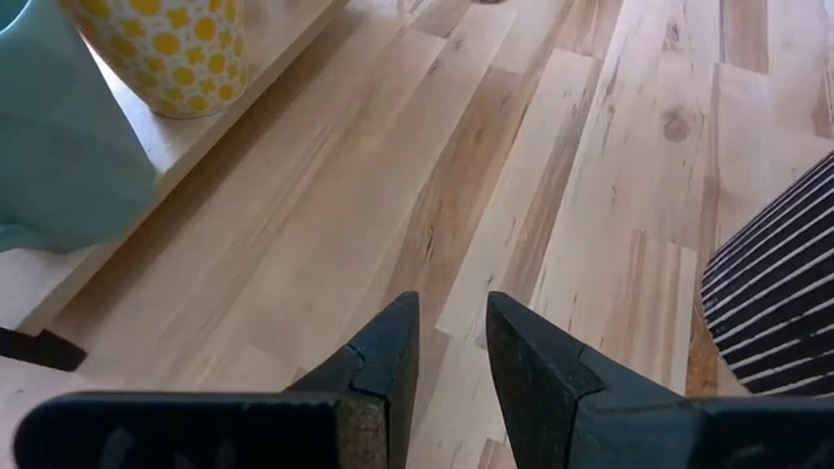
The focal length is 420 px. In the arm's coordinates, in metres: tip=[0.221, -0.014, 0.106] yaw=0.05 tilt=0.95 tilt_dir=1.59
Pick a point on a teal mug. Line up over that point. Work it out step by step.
Teal mug: pixel (54, 143)
Going straight down, the gripper lands at: (432, 413)
Offset right in the picture ≈ -0.148 m
Offset up in the picture ≈ 0.072 m
Picture right, in the arm's axes = (cos(yaw), sin(yaw)) = (cos(0.05), sin(0.05)) = (0.999, 0.050)
Picture up, in the arm's axes = (-sin(yaw), cos(yaw)) = (-0.050, 0.999)
Move = offset right × picture right + offset up × picture up = -0.148 × (0.999, 0.050) + 0.072 × (-0.050, 0.999) = (-0.151, 0.065) m
Target = tip + move = (0.221, -0.014) + (-0.151, 0.065) = (0.070, 0.051) m
Length of the move = √((-0.151)² + 0.065²) = 0.164 m
Already lined up (within 0.02 m)? 0.164 ≥ 0.02, so no
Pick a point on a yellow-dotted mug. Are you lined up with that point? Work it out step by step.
Yellow-dotted mug: pixel (171, 52)
Going straight down, the gripper lands at: (432, 413)
Offset right in the picture ≈ -0.130 m
Offset up in the picture ≈ 0.144 m
Picture right, in the arm's axes = (cos(yaw), sin(yaw)) = (cos(0.05), sin(0.05)) = (0.999, 0.050)
Picture up, in the arm's axes = (-sin(yaw), cos(yaw)) = (-0.050, 0.999)
Move = offset right × picture right + offset up × picture up = -0.130 × (0.999, 0.050) + 0.144 × (-0.050, 0.999) = (-0.137, 0.137) m
Target = tip + move = (0.221, -0.014) + (-0.137, 0.137) = (0.084, 0.123) m
Length of the move = √((-0.137)² + 0.137²) = 0.194 m
Lined up (within 0.02 m)? 0.194 ≥ 0.02, so no
